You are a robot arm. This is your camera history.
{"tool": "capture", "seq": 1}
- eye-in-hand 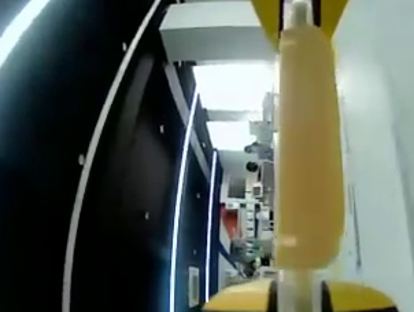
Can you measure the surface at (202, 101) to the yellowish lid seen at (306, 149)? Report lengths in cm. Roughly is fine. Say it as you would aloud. six hundred twenty-two centimetres
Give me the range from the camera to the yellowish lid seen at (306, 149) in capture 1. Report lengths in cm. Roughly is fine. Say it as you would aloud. ten centimetres
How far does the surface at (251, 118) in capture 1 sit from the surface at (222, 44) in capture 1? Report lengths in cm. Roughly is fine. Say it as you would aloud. one hundred seventy-two centimetres
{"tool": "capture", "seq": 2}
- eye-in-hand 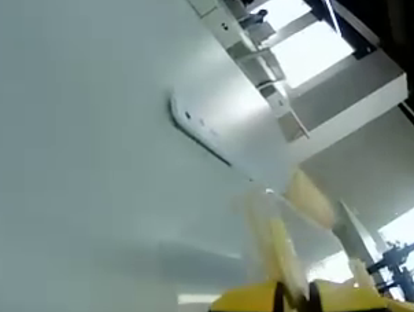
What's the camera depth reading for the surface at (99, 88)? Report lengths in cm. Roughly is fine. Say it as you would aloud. twenty-three centimetres
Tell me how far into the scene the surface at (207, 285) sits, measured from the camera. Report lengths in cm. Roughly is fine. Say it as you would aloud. twenty-one centimetres
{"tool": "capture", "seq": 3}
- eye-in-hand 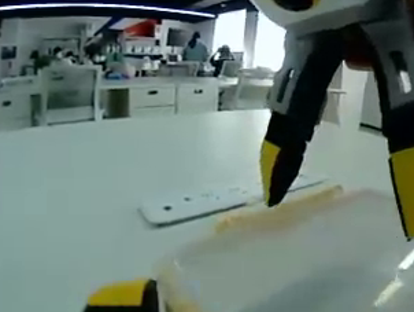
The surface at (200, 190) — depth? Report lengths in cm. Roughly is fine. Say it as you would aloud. forty centimetres
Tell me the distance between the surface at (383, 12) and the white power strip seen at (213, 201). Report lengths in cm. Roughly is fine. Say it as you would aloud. twenty-nine centimetres
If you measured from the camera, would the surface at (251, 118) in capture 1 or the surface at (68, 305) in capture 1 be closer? the surface at (68, 305) in capture 1
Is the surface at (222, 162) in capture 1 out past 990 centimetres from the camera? no
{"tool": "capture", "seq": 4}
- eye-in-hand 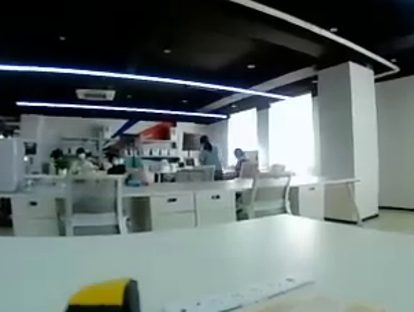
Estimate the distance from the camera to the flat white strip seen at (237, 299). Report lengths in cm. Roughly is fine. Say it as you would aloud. forty-seven centimetres
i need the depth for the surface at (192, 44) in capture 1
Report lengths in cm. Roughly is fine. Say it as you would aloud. four hundred seventy-nine centimetres
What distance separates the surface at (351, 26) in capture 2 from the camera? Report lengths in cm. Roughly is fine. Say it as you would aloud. five hundred fourteen centimetres
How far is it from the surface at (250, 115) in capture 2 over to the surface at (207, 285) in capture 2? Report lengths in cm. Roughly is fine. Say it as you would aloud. fifty-seven centimetres
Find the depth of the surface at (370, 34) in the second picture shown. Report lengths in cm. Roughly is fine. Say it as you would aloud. four hundred thirty-six centimetres
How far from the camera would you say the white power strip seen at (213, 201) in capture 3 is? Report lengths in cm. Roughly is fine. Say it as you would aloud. thirty-seven centimetres
